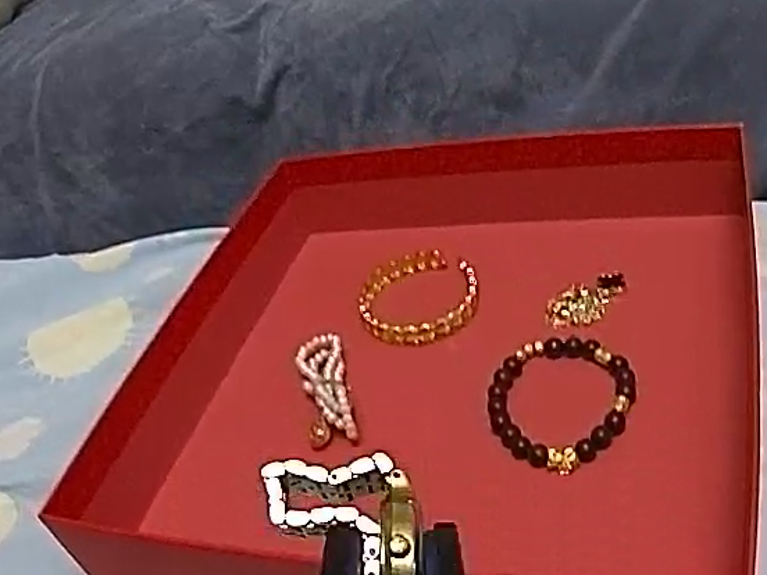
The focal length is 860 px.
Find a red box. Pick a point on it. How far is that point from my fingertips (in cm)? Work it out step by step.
Where the fingertips would meet: pixel (396, 562), depth: about 12.9 cm
Red box: pixel (632, 556), depth: about 26.7 cm
Forward = object depth - fingertip depth = 26.7 - 12.9 = 13.8 cm
Right of the fingertips: about 7.9 cm
Down from the fingertips: about 3.9 cm
Total distance = sqrt(forward^2 + right^2 + down^2) = sqrt(13.8^2 + 7.9^2 + 3.9^2) = 16.4 cm
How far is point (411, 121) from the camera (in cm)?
85.2
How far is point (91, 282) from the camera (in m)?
0.49
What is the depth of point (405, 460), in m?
0.33
